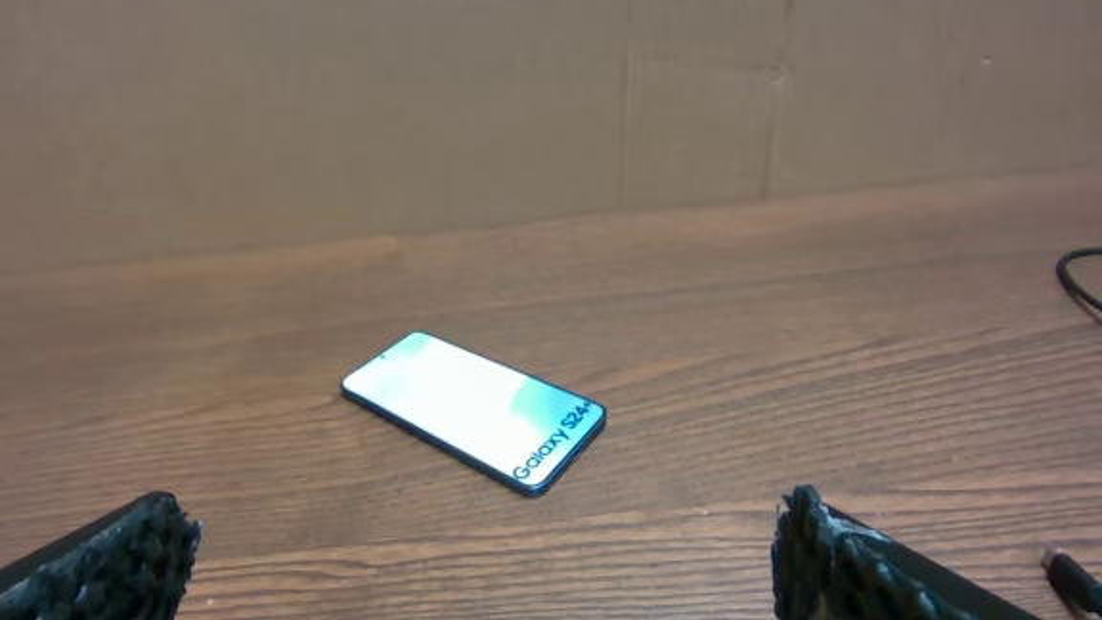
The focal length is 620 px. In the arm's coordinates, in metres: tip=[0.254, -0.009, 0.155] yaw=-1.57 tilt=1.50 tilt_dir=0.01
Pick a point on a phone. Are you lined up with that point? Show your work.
Phone: pixel (486, 412)
Going straight down, the gripper lands: below the picture
Offset right in the picture ≈ -0.013 m
Offset up in the picture ≈ 0.213 m
Picture right, in the arm's axes = (cos(yaw), sin(yaw)) = (cos(-1.57), sin(-1.57)) = (0.001, -1.000)
Picture up, in the arm's axes = (-sin(yaw), cos(yaw)) = (1.000, 0.001)
Move = offset right × picture right + offset up × picture up = -0.013 × (0.001, -1.000) + 0.213 × (1.000, 0.001) = (0.213, 0.013) m
Target = tip + move = (0.254, -0.009) + (0.213, 0.013) = (0.467, 0.004) m
Length of the move = √(0.213² + 0.013²) = 0.213 m
Lined up (within 0.02 m)? 0.213 ≥ 0.02, so no
